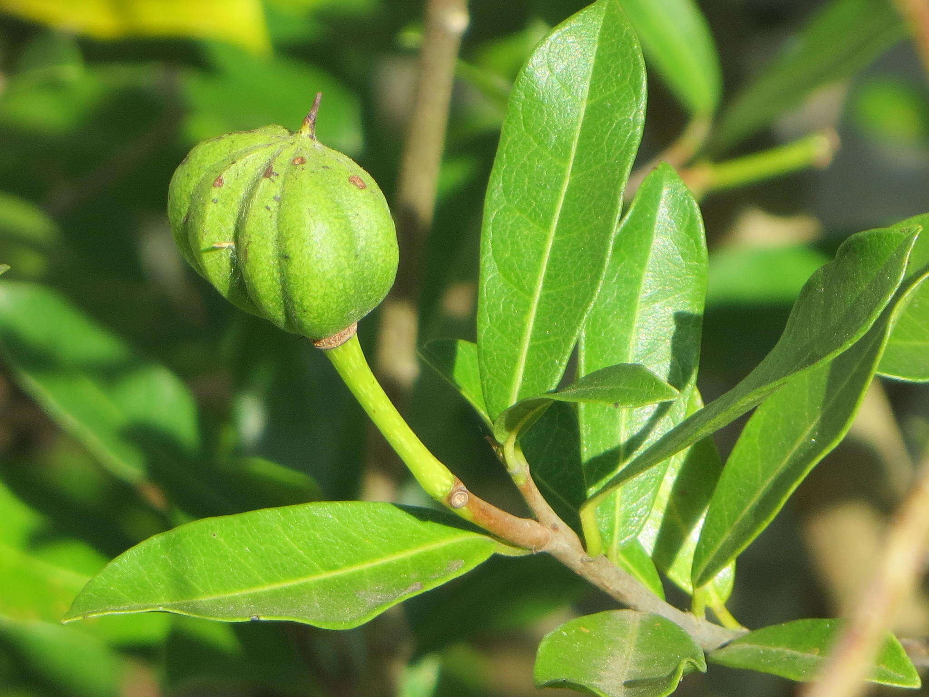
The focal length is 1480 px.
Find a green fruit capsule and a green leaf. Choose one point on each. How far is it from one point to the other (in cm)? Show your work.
Green fruit capsule: pixel (285, 228), depth ≈ 14.3 cm
Green leaf: pixel (288, 564), depth ≈ 15.9 cm
Gap in the image plane ≈ 3.5 cm
Depth gap = 15.9 - 14.3 = 1.6 cm
Distance = sqrt(gap in the image plane^2 + depth gap^2) = sqrt(3.5^2 + 1.6^2) = 3.8 cm
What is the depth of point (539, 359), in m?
0.16
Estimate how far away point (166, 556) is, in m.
0.16
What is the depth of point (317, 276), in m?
0.14
